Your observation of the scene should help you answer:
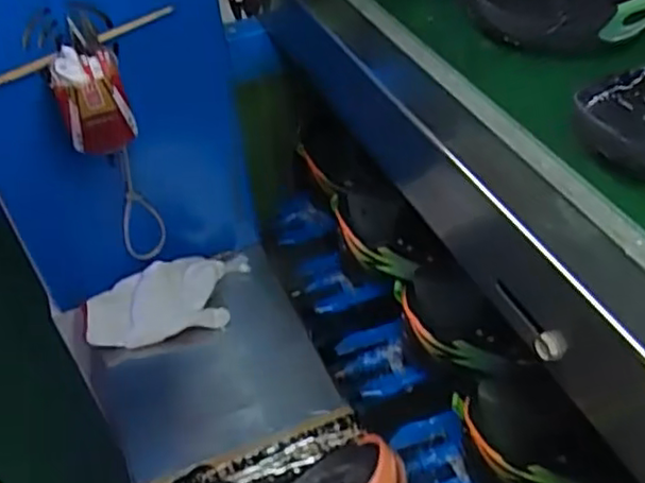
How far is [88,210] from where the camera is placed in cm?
81.4

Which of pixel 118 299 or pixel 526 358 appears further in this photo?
pixel 118 299

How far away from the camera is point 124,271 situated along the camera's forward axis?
0.87 m

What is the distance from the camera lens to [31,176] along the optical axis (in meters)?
0.78

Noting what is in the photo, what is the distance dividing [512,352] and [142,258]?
0.45 meters

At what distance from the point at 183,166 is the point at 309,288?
22.7 cm

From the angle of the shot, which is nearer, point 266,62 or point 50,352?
point 266,62

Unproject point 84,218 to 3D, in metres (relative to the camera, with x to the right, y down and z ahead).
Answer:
(-0.287, -0.028, 0.819)

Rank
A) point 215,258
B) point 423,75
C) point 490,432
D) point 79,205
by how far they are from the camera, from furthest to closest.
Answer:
point 215,258
point 79,205
point 490,432
point 423,75

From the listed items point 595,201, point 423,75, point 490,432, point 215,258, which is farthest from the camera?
point 215,258

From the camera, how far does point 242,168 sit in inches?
34.96

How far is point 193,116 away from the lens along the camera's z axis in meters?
0.85

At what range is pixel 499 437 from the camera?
0.65 m

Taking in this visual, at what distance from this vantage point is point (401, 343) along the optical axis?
0.83m

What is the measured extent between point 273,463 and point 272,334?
0.17 meters

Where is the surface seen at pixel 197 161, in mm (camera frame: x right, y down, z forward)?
(-163, -102, 883)

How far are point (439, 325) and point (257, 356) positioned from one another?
0.703 feet

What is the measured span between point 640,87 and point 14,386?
2.697 ft

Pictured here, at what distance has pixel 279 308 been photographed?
87.0 cm

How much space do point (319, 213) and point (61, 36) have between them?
1.514 ft

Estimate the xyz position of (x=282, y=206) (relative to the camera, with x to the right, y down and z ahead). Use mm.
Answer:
(-60, -50, 999)

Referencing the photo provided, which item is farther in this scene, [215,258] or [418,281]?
[215,258]

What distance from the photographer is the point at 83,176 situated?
0.78 meters
